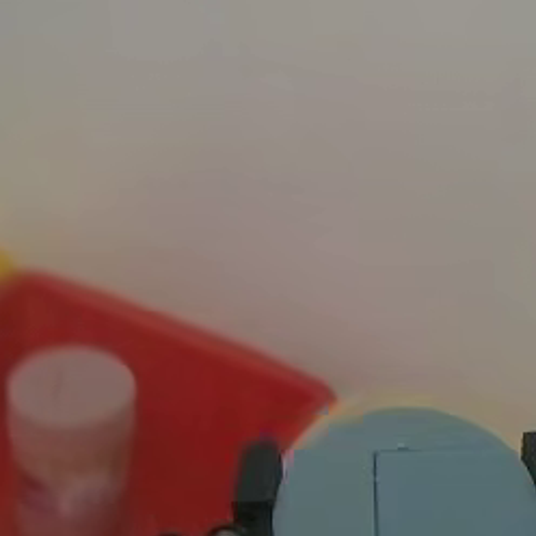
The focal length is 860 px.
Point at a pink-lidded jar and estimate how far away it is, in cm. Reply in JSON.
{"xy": [72, 394], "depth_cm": 34.1}
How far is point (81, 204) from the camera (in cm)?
50.6
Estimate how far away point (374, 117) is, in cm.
42.3
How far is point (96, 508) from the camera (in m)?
0.355
